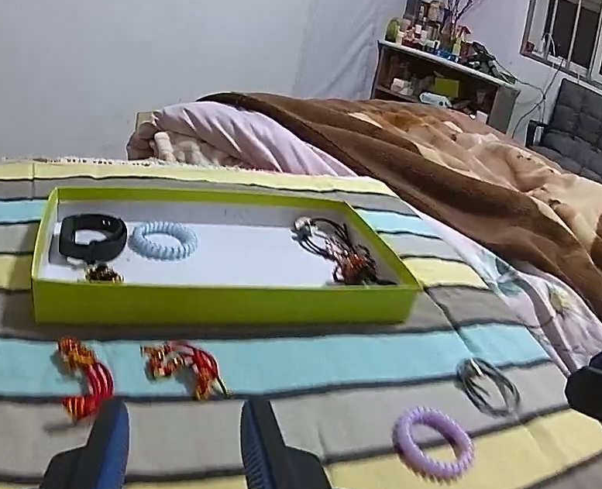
measured depth of the lime-green tray at pixel (x=220, y=300) ... 298 mm
less depth (the spot at (x=442, y=116) vs the spot at (x=257, y=277)) ... the spot at (x=257, y=277)
the spot at (x=194, y=487) depth ... 200 mm
the spot at (x=224, y=36) range from camera ... 1632 mm
closer to viewer the spot at (x=348, y=314) vs the spot at (x=12, y=416) ... the spot at (x=12, y=416)
